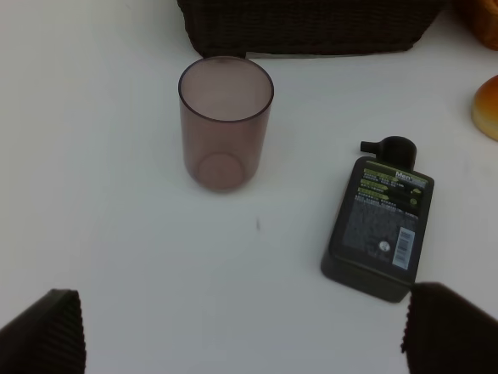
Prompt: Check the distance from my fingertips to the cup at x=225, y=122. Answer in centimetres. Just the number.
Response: 24.0

